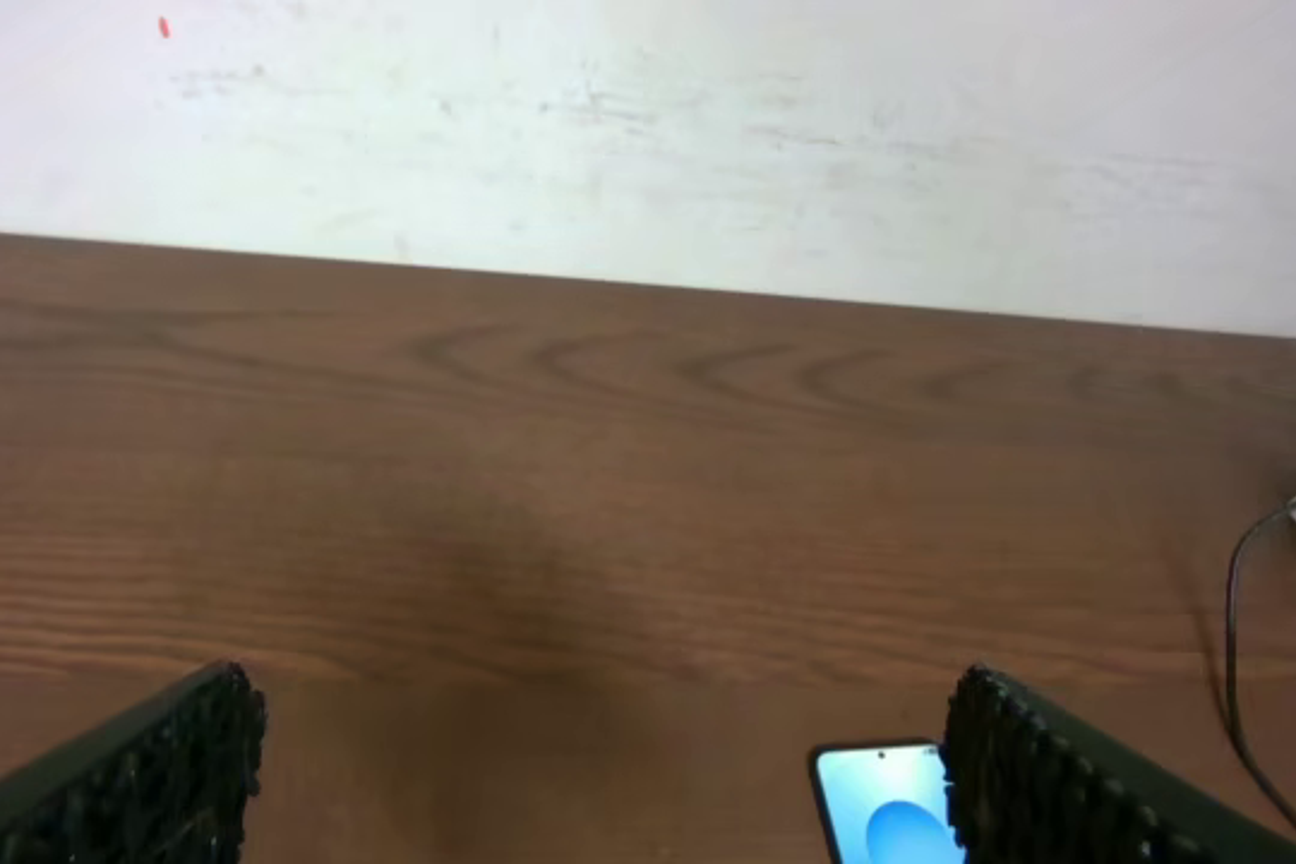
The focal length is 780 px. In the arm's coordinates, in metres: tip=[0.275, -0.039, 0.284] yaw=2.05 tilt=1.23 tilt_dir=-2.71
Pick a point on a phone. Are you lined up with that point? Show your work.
Phone: pixel (879, 781)
Going straight down, the gripper lands: below the image
Gap right in the image ≈ 0.180 m
Gap up in the image ≈ 0.106 m
Image right, in the arm's axes = (cos(yaw), sin(yaw)) = (cos(2.05), sin(2.05)) = (-0.461, 0.887)
Image up, in the arm's axes = (-sin(yaw), cos(yaw)) = (-0.887, -0.461)
Move = gap right × image right + gap up × image up = 0.180 × (-0.461, 0.887) + 0.106 × (-0.887, -0.461) = (-0.177, 0.111) m
New position = tip + move = (0.275, -0.039) + (-0.177, 0.111) = (0.098, 0.072) m
Distance to move = √((-0.177)² + 0.111²) = 0.209 m
Lined up (within 0.02 m)? 0.209 ≥ 0.02, so no
